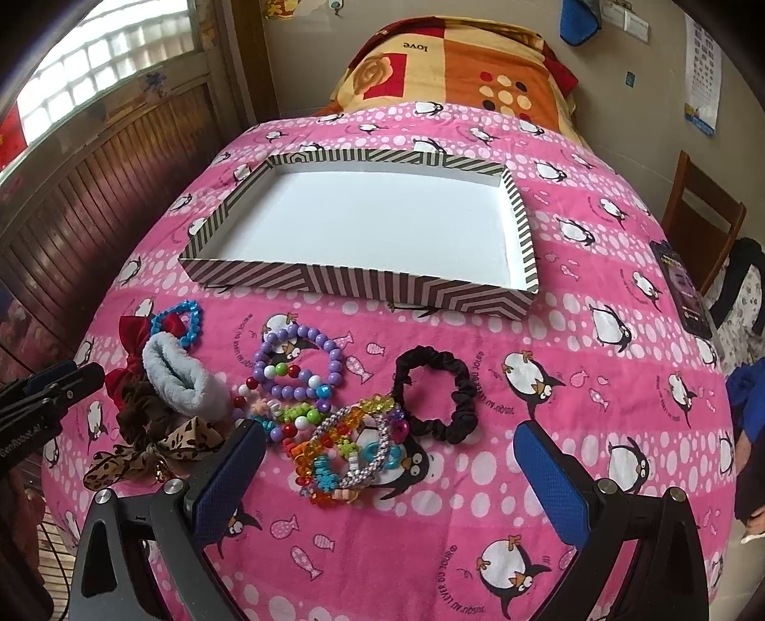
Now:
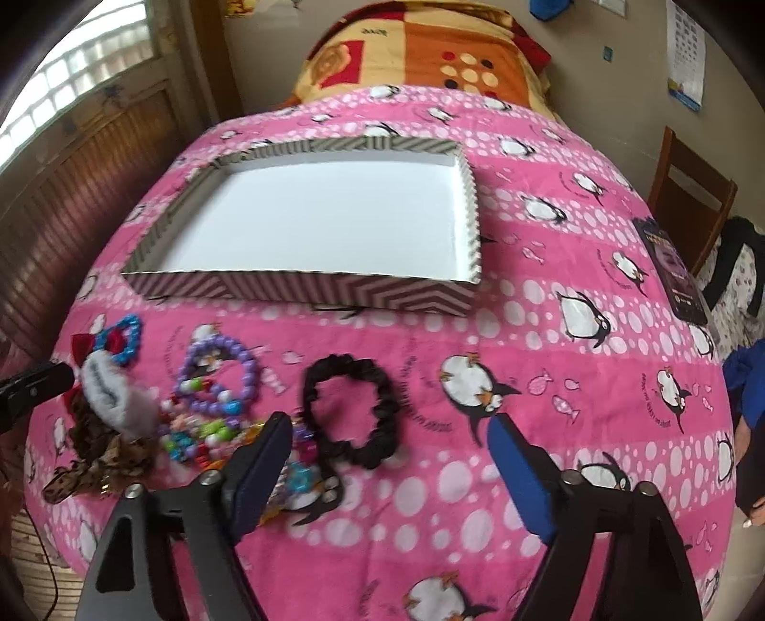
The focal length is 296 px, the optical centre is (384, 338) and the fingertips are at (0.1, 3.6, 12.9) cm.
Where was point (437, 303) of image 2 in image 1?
[501, 308]
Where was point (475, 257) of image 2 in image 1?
[531, 271]
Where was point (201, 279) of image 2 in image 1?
[279, 270]
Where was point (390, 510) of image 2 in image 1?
[467, 481]
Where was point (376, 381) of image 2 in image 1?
[456, 370]
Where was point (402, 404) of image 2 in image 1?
[477, 390]
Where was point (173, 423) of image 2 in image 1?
[252, 407]
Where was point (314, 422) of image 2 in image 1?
[403, 404]
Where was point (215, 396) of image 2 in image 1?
[304, 380]
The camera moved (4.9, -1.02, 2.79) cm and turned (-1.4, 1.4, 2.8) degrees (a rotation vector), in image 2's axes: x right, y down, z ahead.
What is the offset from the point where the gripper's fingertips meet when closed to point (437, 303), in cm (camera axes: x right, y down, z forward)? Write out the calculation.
Match in image 1: (501, 308)
Lens distortion: too large to triangulate
Depth ~ 18.6 cm
Right of the camera = (x - centre x) * depth / focal length = (437 - 384) * 18.6 / 296 = 3.3 cm
Down from the camera = (y - centre y) * depth / focal length = (303 - 338) * 18.6 / 296 = -2.2 cm
Offset = (right, down, depth) - fingertips = (3.3, -2.2, 18.6) - (0.1, 3.6, 12.9) = (3.2, -5.8, 5.7) cm
Between the fingers? no
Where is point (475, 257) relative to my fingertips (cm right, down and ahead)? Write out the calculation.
Match in image 1: (531, 271)
Lens distortion: too large to triangulate
Depth ~ 17.9 cm
Right of the camera ~ 5.8 cm
Down from the camera ~ -5.3 cm
Offset = (right, down, depth) - fingertips = (5.8, -5.3, 17.9) - (0.1, 3.6, 12.9) = (5.7, -8.9, 5.0) cm
Between the fingers? no
